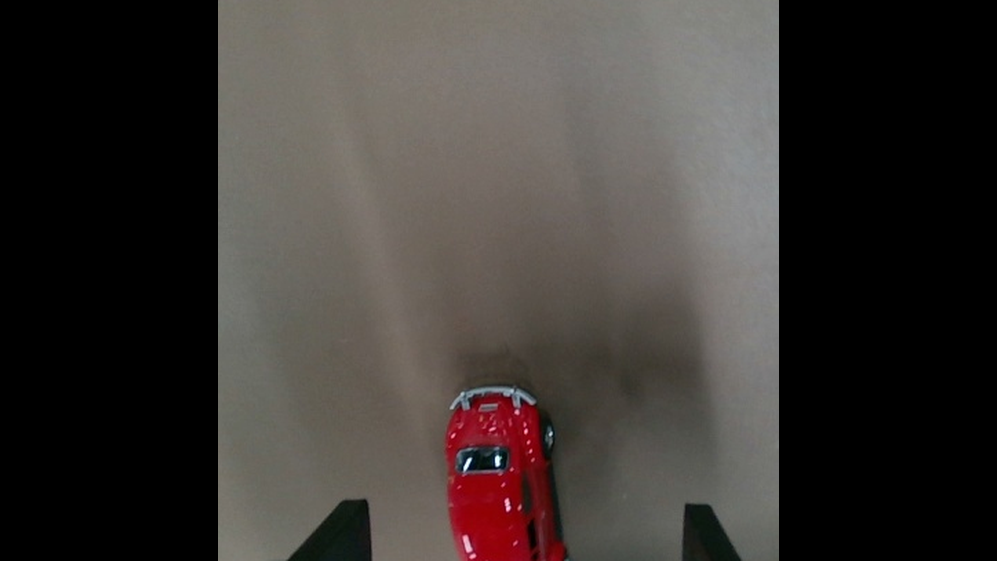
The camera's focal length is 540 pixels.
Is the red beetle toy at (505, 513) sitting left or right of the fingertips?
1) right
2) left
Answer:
2)
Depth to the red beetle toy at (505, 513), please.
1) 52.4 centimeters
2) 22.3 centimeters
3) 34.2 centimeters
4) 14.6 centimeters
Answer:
2)
